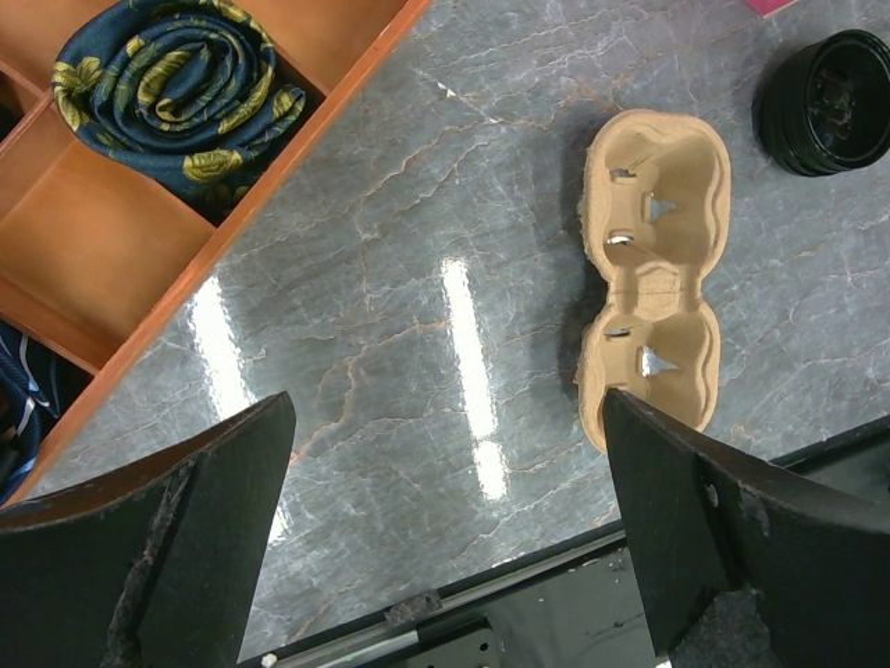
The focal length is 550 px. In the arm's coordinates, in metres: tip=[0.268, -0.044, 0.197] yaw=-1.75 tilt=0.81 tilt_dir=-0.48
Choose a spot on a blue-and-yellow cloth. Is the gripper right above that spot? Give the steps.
Blue-and-yellow cloth: pixel (164, 86)
Where the gripper would land: (358, 331)
Gap right in the picture ≈ -0.088 m
Gap up in the picture ≈ 0.118 m
Picture right, in the arm's axes = (cos(yaw), sin(yaw)) = (cos(-1.75), sin(-1.75)) = (-0.178, -0.984)
Picture up, in the arm's axes = (-sin(yaw), cos(yaw)) = (0.984, -0.178)
Move = gap right × picture right + gap up × picture up = -0.088 × (-0.178, -0.984) + 0.118 × (0.984, -0.178) = (0.132, 0.066) m
New position = tip + move = (0.268, -0.044) + (0.132, 0.066) = (0.400, 0.022) m
Distance to move = √(0.132² + 0.066²) = 0.148 m
Lined up (within 0.02 m)? 0.148 ≥ 0.02, so no
